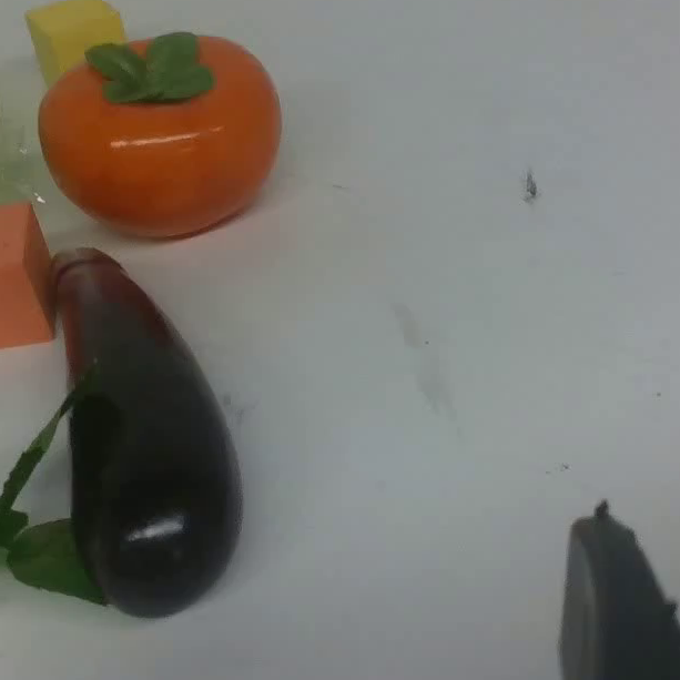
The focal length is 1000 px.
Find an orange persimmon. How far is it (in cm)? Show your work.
Pixel: (161, 114)
Edges: (44, 155), (279, 118)
Apparent size = √((279 - 44)² + (155 - 118)²) = 238 px
Actual size ≈ 8.5 cm
Depth = focal length · actual size / apparent size = 1000 · 8.5 / 238 = 35.7 cm
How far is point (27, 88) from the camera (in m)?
0.48
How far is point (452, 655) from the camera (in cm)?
24.6
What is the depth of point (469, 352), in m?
0.32
